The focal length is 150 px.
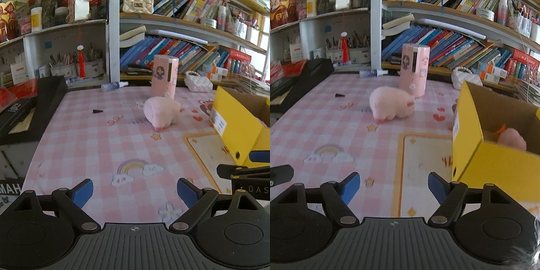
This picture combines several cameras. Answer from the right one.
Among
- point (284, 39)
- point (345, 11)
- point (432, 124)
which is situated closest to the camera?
point (432, 124)

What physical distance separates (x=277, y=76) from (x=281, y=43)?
576 mm

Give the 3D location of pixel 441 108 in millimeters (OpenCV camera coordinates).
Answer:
(109, -77, 441)

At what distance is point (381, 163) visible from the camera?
270 mm

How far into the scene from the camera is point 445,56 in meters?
0.628

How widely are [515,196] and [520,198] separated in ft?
0.058

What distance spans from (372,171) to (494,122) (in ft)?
1.056

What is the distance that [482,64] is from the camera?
587 millimetres

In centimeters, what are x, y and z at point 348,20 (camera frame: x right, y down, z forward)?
(-31.6, -67.5, 68.2)

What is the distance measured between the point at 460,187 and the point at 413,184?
0.163m

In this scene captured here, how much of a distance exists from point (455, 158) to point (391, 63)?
0.513 m

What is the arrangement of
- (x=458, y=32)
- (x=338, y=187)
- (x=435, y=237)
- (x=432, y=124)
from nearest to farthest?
(x=435, y=237)
(x=338, y=187)
(x=432, y=124)
(x=458, y=32)

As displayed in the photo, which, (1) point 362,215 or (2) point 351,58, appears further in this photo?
(2) point 351,58

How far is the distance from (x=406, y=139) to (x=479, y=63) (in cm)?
56.4

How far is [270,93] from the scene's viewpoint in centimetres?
37.9

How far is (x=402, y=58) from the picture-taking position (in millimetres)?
417

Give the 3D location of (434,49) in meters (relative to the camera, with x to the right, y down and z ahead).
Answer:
(0.135, -0.379, 0.610)

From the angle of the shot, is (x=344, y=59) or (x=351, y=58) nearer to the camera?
(x=344, y=59)

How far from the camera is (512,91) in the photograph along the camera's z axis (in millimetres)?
620

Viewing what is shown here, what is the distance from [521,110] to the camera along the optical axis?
0.312m

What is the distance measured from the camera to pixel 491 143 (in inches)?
6.31

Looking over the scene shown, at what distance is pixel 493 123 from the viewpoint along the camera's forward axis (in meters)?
0.360

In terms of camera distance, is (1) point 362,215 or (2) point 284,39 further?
(2) point 284,39
